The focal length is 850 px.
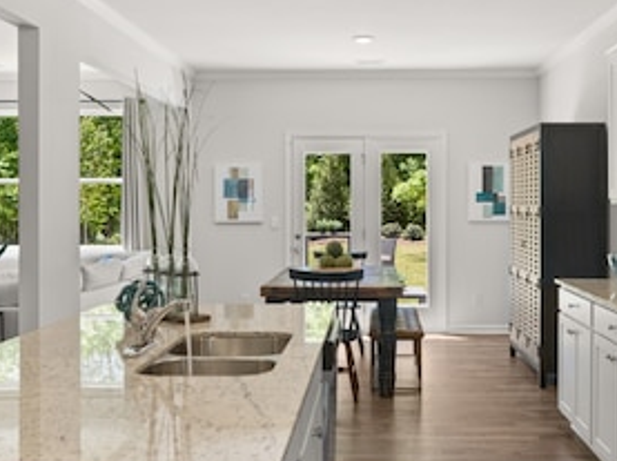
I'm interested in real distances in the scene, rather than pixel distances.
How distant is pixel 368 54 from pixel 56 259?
364 centimetres

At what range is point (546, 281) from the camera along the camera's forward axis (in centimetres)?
602

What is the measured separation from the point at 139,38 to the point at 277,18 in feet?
4.15

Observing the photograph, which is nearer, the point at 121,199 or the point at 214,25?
the point at 214,25

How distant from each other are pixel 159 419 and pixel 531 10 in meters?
4.69

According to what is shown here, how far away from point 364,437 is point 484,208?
415cm

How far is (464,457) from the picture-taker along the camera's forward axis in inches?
172

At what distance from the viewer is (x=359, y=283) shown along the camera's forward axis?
219 inches

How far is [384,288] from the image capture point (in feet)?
18.2

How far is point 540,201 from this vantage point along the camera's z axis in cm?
604

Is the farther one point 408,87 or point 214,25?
point 408,87

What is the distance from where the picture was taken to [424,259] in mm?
8480

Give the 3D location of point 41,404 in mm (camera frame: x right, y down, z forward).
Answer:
(-615, 401, 2027)

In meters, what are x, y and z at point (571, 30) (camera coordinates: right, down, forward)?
(2.02, -1.54, 6.38)

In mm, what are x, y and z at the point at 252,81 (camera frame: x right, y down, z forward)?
(-547, -1499, 8533)

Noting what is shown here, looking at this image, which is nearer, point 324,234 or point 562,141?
point 562,141

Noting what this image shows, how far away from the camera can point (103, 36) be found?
5818 millimetres

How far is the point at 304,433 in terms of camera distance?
7.34 feet

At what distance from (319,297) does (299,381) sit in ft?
10.6

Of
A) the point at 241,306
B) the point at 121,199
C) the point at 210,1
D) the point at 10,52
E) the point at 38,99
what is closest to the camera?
the point at 241,306

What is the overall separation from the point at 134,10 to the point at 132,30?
0.58 m

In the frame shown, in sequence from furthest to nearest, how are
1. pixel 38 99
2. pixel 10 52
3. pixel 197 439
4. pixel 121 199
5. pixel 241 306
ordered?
pixel 121 199
pixel 10 52
pixel 38 99
pixel 241 306
pixel 197 439

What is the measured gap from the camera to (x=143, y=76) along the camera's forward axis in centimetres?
700
